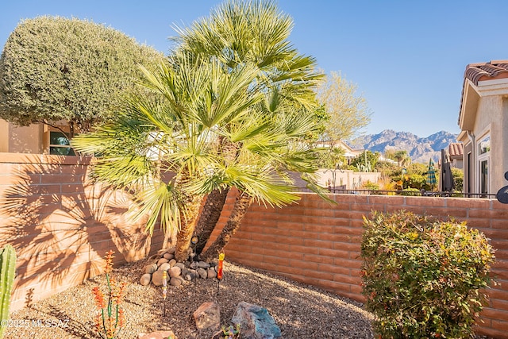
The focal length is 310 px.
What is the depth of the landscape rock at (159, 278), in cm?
403.5
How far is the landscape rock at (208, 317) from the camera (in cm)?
323.6
